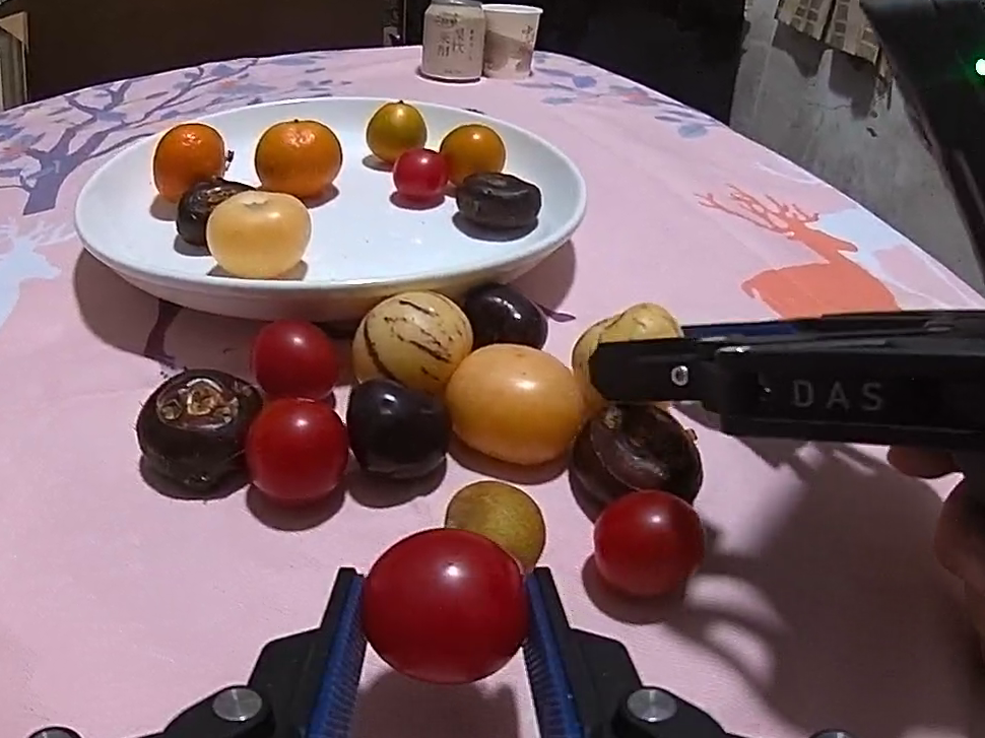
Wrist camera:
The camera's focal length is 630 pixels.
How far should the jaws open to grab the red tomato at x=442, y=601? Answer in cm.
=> 3.0 cm
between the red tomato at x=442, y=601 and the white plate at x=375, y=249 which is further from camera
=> the white plate
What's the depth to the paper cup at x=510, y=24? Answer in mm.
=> 565 mm
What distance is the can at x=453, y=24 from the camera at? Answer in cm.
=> 54.1 cm
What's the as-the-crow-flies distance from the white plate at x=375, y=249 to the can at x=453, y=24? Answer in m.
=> 0.425 m
